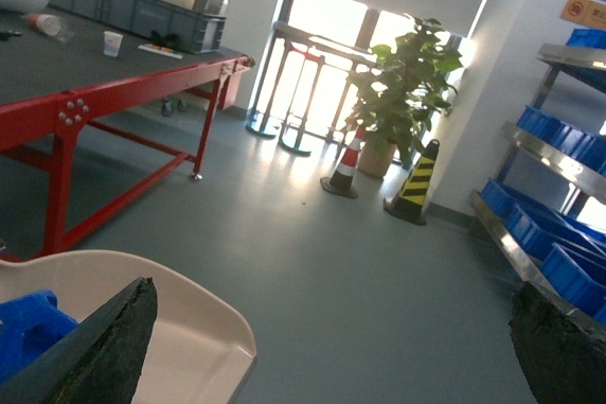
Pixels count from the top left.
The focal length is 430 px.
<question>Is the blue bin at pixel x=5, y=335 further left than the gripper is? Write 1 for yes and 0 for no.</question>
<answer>1</answer>
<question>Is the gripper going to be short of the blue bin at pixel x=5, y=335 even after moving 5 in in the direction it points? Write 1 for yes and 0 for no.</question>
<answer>0</answer>
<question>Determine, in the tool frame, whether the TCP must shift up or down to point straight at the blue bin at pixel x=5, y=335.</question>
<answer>down</answer>
